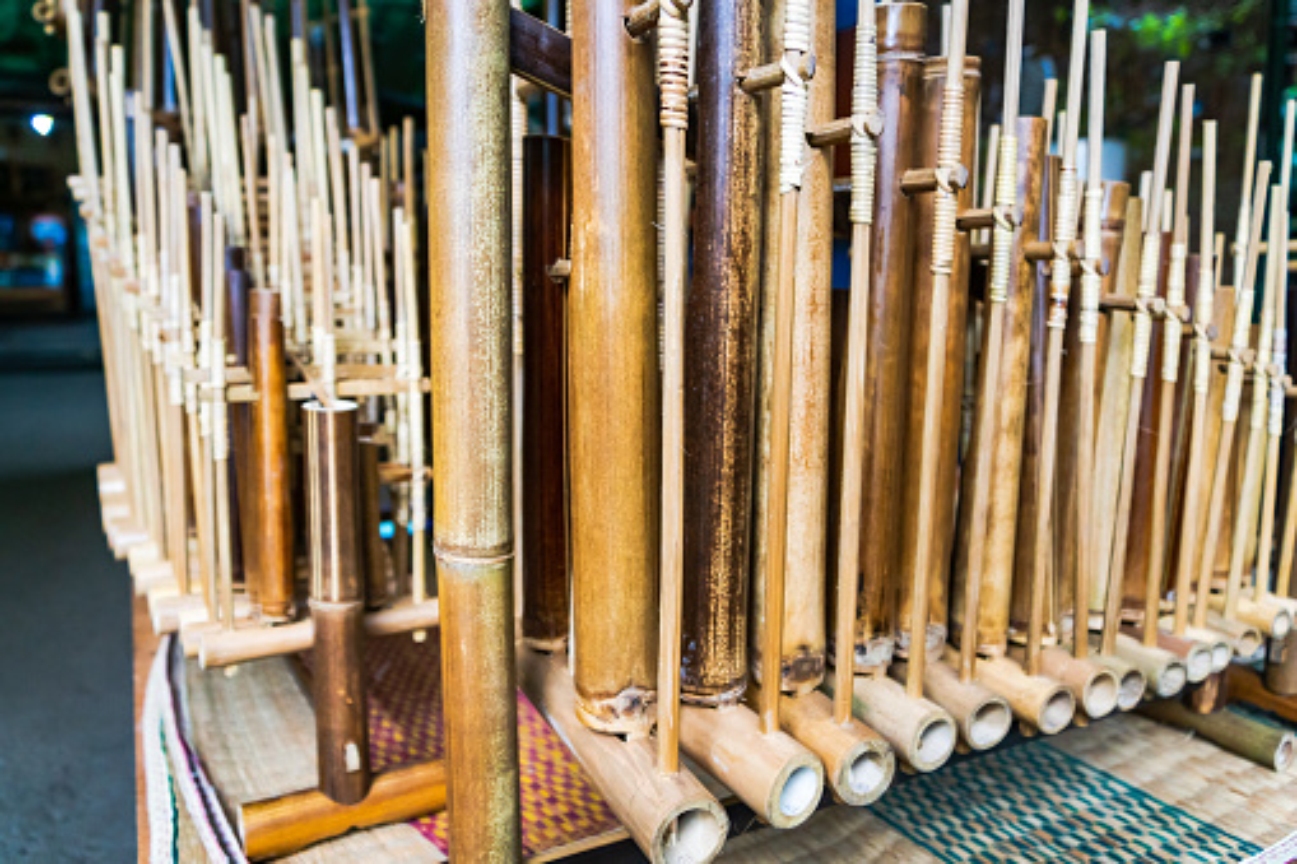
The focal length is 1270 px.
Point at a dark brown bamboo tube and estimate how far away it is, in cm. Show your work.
Position in the image: (954, 352)
Edges: (933, 648), (944, 62)
Span in pixels = √((944 - 933)² + (648 - 62)²) = 586 px
Physical span ≈ 34.0 cm
Depth = focal length × physical span / span in pixels = 1270 × 34.0 / 586 = 73.7 cm
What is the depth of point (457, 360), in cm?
61.9
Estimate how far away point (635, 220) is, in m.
0.616
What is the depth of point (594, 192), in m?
0.613
